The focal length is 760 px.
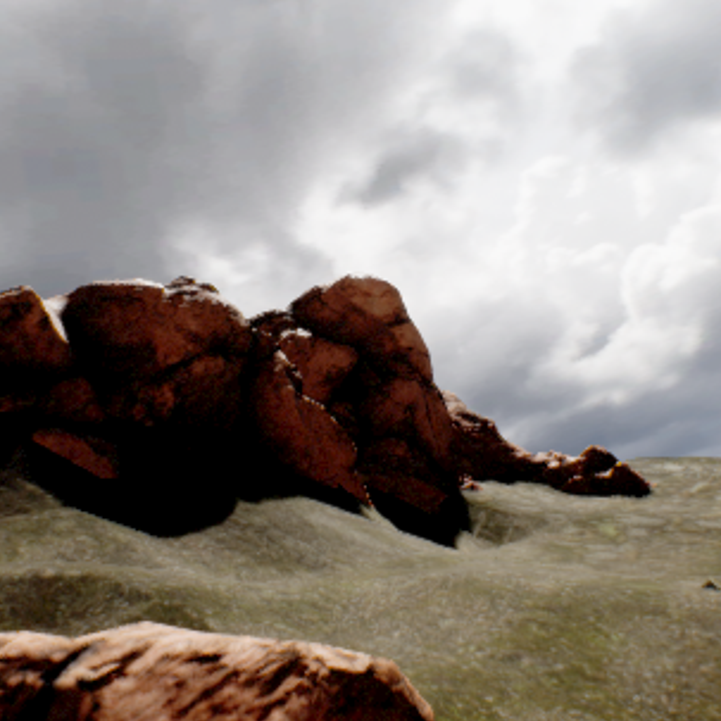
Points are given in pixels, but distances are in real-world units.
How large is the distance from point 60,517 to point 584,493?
61.8ft

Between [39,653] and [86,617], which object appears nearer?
[39,653]

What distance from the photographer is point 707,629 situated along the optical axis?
923 centimetres

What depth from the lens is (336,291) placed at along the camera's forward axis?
27048mm

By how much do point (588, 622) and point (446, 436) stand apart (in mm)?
17868

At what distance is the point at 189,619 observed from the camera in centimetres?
842

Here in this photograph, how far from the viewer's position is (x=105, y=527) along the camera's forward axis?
10.9 metres

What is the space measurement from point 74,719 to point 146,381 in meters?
9.60

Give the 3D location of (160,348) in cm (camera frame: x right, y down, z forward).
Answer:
(-421, -25, 1590)

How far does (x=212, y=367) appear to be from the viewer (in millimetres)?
16110

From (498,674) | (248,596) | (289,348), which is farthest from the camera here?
(289,348)

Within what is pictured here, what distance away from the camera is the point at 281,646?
20.5 ft

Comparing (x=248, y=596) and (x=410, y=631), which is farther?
(x=248, y=596)

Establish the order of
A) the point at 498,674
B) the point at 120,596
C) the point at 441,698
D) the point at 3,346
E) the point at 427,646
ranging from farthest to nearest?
the point at 3,346
the point at 120,596
the point at 427,646
the point at 498,674
the point at 441,698

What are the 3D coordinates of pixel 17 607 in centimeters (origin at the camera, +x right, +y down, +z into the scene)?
(-386, 276, 874)

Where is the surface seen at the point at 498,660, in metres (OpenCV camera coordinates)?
(1.37, 2.99, 7.96)

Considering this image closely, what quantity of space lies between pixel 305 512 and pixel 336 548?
1.44 meters

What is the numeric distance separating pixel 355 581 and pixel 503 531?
35.6ft

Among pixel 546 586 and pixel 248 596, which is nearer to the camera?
pixel 248 596

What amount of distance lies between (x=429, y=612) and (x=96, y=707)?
13.4 feet

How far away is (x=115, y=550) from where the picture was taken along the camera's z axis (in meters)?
10.4

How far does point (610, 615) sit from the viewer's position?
9560 millimetres

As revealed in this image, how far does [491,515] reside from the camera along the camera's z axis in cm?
2132
